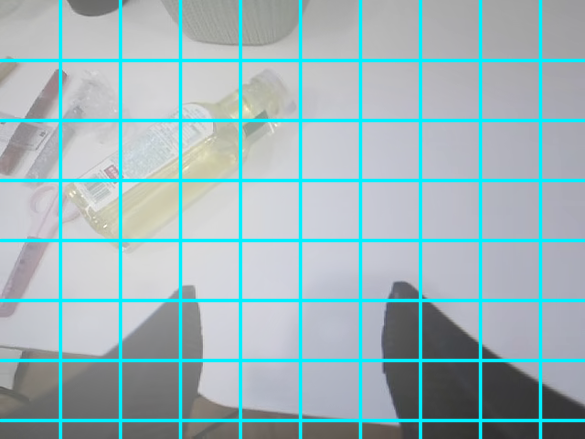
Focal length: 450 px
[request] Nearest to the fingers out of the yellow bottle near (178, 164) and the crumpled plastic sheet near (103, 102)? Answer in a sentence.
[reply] Go with the yellow bottle.
